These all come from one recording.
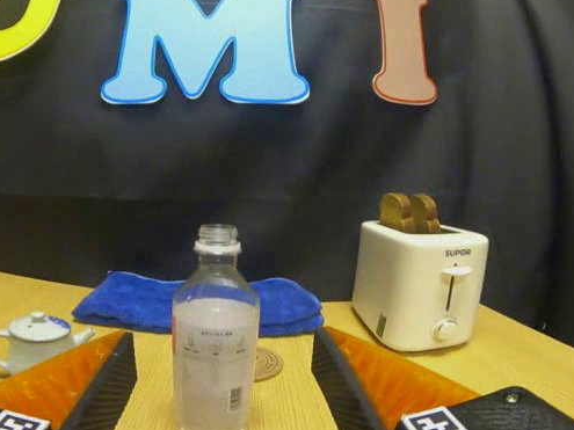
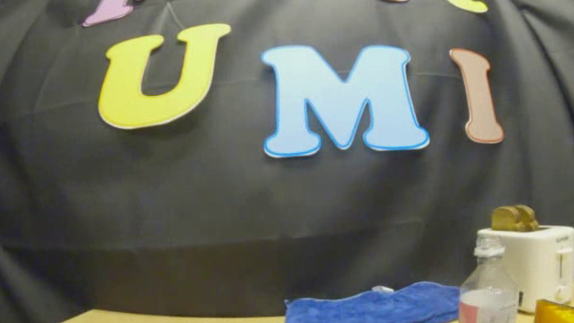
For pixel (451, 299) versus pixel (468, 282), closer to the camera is pixel (468, 282).
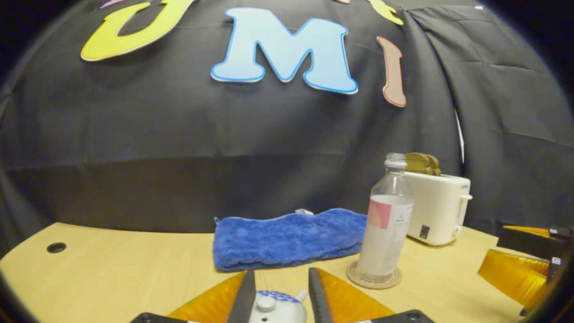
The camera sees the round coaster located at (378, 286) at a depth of 23 cm.
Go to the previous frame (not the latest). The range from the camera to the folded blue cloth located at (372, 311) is 49 cm.
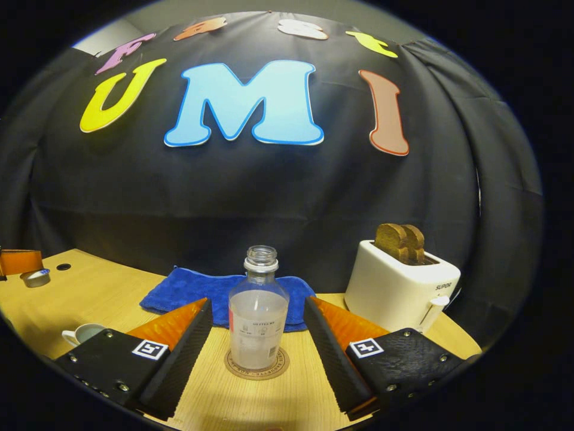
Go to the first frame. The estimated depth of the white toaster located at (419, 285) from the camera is 40 cm.
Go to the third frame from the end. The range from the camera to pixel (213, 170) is 64 cm.
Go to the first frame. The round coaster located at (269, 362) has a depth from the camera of 40 cm.
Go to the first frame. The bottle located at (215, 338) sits 21 cm from the camera.
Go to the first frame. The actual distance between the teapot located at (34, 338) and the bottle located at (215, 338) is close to 18 cm.
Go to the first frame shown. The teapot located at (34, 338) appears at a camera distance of 25 cm.
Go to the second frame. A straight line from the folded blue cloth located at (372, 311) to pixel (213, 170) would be 46 cm long.
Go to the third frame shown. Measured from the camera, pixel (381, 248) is 23 cm away.
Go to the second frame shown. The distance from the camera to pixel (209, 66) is 70 cm.
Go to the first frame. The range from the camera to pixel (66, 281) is 57 cm.
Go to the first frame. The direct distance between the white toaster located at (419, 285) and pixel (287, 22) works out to 52 cm.
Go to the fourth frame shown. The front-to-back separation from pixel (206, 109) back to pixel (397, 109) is 5 cm.
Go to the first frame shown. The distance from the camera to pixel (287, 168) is 60 cm.
